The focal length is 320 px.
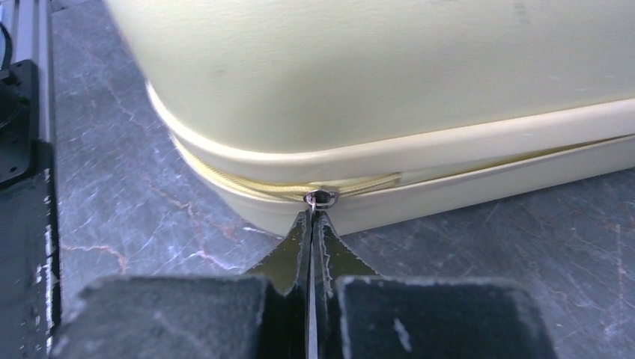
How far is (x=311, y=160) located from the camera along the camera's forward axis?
0.125 metres

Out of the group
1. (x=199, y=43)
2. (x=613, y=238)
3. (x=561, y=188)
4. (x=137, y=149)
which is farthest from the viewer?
(x=137, y=149)

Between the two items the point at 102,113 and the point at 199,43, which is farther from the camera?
the point at 102,113

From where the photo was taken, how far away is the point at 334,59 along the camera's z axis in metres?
0.098

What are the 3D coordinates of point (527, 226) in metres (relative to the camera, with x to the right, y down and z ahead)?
(0.158, 0.034, 0.240)

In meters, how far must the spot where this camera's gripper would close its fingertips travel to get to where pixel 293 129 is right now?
0.049

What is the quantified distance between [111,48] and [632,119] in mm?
510

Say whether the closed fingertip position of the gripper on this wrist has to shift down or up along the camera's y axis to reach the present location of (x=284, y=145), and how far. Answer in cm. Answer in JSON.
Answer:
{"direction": "up", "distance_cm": 3.0}

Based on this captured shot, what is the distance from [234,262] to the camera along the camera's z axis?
0.248 m

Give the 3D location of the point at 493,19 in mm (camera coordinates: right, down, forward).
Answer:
(52, -47, 93)

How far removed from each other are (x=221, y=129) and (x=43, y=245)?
259 mm

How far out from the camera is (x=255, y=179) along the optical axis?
5.26 inches

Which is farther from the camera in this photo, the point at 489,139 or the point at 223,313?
the point at 489,139

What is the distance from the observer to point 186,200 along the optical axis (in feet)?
0.928

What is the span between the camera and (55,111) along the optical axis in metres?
0.364

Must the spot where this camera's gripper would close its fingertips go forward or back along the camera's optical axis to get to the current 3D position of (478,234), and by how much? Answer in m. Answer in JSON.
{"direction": "forward", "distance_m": 0.091}

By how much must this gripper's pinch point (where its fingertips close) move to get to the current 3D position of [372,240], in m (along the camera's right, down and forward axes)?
(0.045, 0.029, 0.097)

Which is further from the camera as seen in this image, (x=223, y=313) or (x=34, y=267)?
(x=34, y=267)

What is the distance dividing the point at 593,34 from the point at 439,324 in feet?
0.386

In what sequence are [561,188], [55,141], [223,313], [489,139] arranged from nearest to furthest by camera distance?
[223,313] < [489,139] < [561,188] < [55,141]

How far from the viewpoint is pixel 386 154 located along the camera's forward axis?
4.90 inches

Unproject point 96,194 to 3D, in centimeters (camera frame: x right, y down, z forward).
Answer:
(-20.2, 1.3, 29.5)

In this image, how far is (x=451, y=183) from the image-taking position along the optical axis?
0.154 m

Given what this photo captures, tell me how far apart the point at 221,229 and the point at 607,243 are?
287mm

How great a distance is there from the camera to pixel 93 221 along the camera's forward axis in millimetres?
281
